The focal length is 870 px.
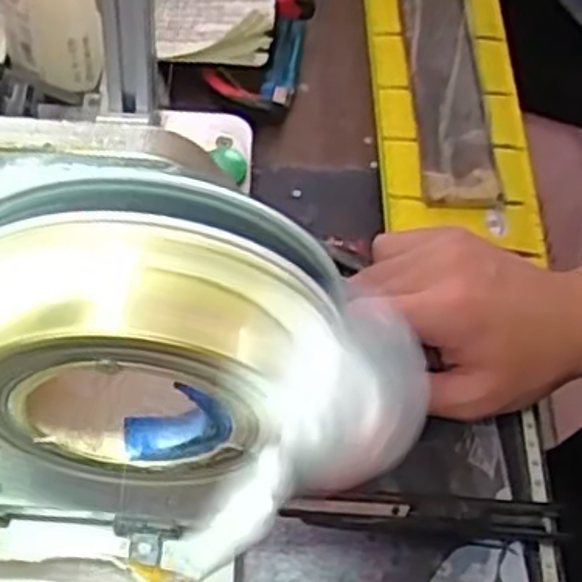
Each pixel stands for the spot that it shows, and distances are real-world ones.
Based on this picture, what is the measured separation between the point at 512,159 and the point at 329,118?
10.5 cm

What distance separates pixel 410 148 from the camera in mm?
501

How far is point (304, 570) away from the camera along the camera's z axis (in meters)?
0.38

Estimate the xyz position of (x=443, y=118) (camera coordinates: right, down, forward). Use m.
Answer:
(0.082, -0.093, 0.511)

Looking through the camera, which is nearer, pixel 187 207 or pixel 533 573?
pixel 187 207

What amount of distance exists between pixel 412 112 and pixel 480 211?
0.243 feet

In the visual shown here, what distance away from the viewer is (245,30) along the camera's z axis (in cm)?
51.1

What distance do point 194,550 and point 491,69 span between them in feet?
1.12

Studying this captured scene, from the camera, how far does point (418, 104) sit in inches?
20.43

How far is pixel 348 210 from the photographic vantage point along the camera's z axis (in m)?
0.49

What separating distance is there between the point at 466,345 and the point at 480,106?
0.18 m

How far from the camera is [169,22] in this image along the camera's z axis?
0.53 meters

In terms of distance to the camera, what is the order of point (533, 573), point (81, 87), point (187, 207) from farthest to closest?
point (81, 87) → point (533, 573) → point (187, 207)

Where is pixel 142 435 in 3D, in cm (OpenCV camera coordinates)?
(-4.7, 4.6, 27.0)

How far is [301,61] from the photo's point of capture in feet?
1.79

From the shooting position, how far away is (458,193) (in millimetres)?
485

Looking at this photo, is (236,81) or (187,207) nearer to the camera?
(187,207)

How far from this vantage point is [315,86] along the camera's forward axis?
54.0cm

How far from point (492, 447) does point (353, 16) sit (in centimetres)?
29.0

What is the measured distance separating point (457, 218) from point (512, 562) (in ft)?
0.59

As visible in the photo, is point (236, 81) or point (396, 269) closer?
point (396, 269)

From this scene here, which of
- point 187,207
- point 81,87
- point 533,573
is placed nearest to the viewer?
point 187,207

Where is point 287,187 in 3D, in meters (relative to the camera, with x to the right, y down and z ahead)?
(-0.003, -0.057, 0.500)
